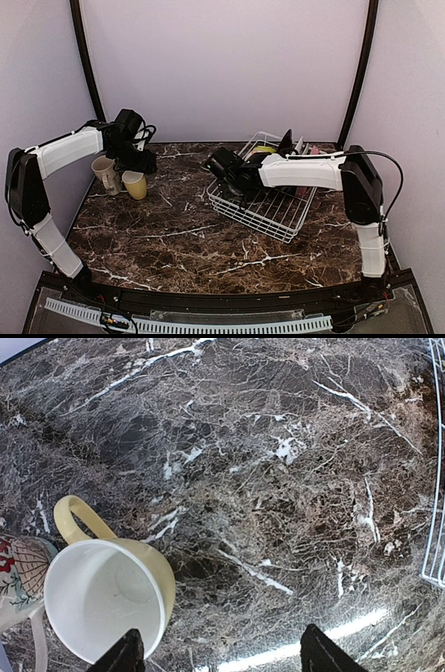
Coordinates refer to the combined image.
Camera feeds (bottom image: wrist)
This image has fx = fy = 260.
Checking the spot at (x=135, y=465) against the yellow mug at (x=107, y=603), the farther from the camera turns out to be the spot at (x=135, y=465).
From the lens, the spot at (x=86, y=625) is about 15.0 centimetres away.
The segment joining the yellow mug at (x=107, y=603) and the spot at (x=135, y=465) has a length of 13.1 centimetres.
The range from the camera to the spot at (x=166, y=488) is 23.9 centimetres.
